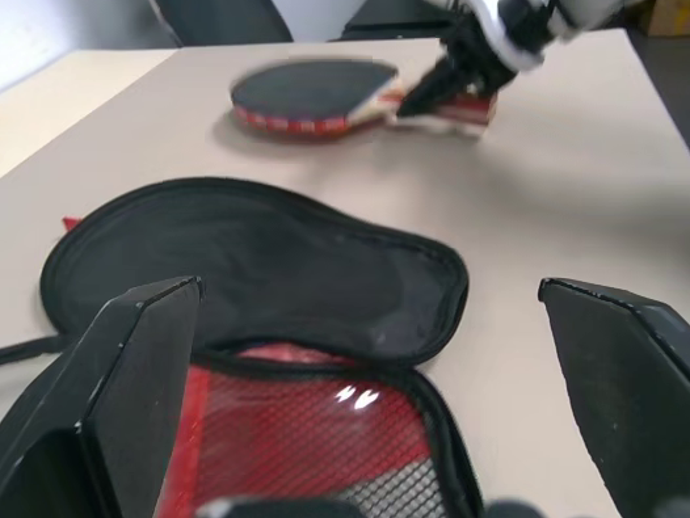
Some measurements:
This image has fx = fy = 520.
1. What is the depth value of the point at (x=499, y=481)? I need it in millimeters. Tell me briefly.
Around 209 millimetres.
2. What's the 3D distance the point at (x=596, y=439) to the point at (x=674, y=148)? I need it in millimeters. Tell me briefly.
400 millimetres or so.
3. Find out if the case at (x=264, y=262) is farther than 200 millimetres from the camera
yes
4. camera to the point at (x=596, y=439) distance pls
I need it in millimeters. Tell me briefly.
That's 84 millimetres.
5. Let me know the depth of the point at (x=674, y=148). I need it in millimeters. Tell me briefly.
402 millimetres from the camera.
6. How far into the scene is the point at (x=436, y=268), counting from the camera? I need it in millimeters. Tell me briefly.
Estimated at 306 millimetres.
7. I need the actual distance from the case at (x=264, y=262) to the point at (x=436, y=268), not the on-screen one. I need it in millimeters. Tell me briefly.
Around 106 millimetres, point to point.
